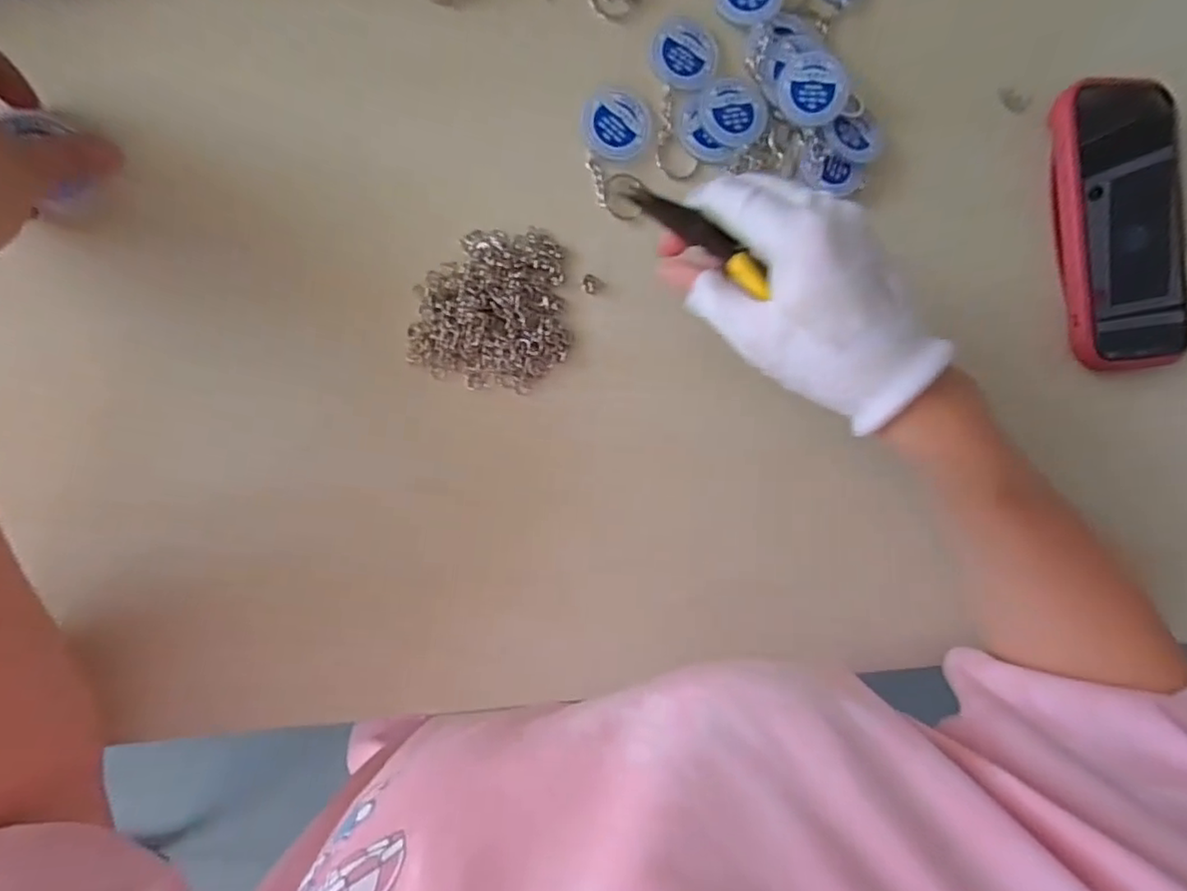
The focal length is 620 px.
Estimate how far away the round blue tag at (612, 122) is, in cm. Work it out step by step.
Edge pixels: (616, 90), (616, 162)
True size ≈ 3.8 cm
Size in the image = 162 - 90 = 72 px
Distance from the camera = focal length × true size / size in the image = 620 × 3.8 / 72 = 32.7 cm
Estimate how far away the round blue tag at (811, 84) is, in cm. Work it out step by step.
Edge pixels: (812, 50), (812, 127)
True size ≈ 4.2 cm
Size in the image = 127 - 50 = 77 px
Distance from the camera = focal length × true size / size in the image = 620 × 4.2 / 77 = 33.8 cm
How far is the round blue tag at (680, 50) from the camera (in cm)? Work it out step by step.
Edge pixels: (684, 18), (684, 90)
True size ≈ 3.8 cm
Size in the image = 90 - 18 = 72 px
Distance from the camera = focal length × true size / size in the image = 620 × 3.8 / 72 = 32.7 cm
